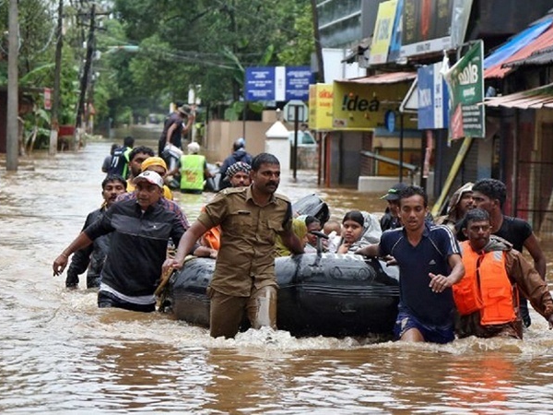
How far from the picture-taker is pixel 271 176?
9.31 m

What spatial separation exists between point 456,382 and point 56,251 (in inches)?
413

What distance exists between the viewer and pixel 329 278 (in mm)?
10339

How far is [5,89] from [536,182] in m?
32.6

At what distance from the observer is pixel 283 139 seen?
44.5m

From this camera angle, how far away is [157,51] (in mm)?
63493

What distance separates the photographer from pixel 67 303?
12.7m

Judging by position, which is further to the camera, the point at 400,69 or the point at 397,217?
the point at 400,69

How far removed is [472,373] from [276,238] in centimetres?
270

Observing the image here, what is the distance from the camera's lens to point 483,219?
9.39 m

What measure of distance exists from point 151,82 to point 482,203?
60.7 m

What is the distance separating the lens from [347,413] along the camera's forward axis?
23.6 feet

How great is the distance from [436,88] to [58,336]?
15754 millimetres

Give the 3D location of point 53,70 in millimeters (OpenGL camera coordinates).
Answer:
(-10238, 6296, -62309)

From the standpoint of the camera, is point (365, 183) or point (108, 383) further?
point (365, 183)

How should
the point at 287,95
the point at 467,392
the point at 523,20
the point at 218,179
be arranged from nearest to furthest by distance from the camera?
the point at 467,392 → the point at 523,20 → the point at 218,179 → the point at 287,95

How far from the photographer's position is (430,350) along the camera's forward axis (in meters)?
9.38

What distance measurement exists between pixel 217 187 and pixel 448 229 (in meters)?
20.0

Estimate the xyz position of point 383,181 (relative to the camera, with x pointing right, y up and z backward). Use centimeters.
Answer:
(270, 66, -3393)

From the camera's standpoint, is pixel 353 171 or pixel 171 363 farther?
pixel 353 171

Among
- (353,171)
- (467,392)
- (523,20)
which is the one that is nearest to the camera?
(467,392)

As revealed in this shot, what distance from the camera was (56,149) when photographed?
57.3 m

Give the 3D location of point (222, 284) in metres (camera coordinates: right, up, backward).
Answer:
(-0.38, -0.54, -9.57)
